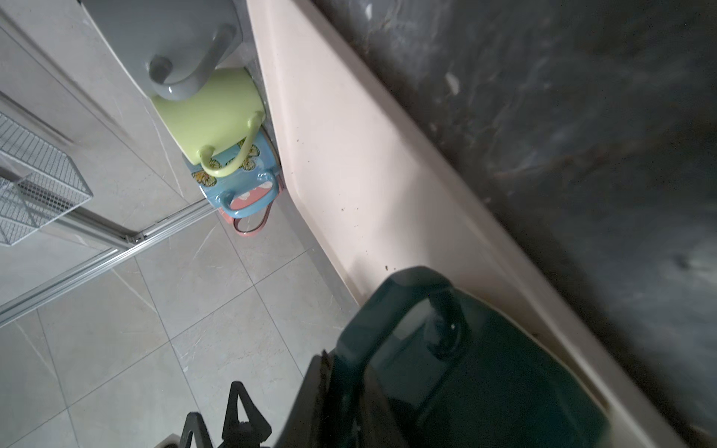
checking depth order, the spot at column 191, row 358 or the spot at column 610, row 336 nearer the camera?
=> The spot at column 610, row 336
Guess how far the spot at column 532, row 259 is from the lens. Measure in cm.
=> ~8.8 cm
How much extra distance from the camera does the spot at column 205, row 25 have compared with the spot at column 402, row 115 in cm?
=> ~11.8 cm
